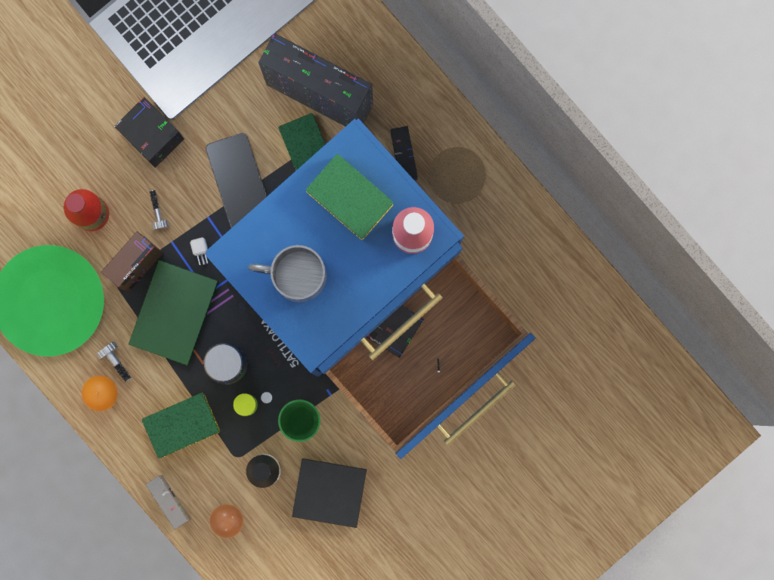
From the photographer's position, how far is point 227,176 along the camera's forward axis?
14.440 feet

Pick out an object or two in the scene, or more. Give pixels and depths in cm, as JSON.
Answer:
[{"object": "bottle", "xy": [413, 230], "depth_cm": 371.6}]

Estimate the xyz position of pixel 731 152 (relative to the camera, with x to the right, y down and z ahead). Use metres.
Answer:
(0.670, -0.268, 5.087)

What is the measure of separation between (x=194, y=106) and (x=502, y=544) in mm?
901

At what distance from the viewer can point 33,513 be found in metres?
5.055

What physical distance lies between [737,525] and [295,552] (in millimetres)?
1069

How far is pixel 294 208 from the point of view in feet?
12.956

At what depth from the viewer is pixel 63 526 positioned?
5.054 m

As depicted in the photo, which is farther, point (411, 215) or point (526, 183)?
point (526, 183)

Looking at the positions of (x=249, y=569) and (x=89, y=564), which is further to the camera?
(x=89, y=564)

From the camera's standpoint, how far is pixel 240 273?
12.941 ft

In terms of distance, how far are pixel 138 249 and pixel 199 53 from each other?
38.6cm

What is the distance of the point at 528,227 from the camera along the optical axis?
4.406 metres

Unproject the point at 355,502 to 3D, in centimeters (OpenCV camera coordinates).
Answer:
(-5.2, 35.4, 435.6)

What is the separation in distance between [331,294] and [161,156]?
1.837ft

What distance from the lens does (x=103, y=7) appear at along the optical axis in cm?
440.4

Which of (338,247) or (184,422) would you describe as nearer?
(338,247)

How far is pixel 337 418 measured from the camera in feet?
14.407
